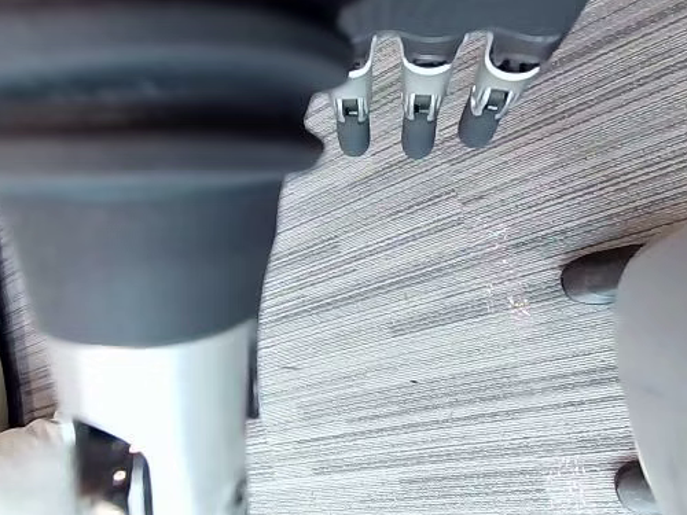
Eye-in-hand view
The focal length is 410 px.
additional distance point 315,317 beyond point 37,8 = 680 mm
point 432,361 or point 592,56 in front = point 592,56
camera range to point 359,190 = 676 mm
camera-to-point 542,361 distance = 548 mm
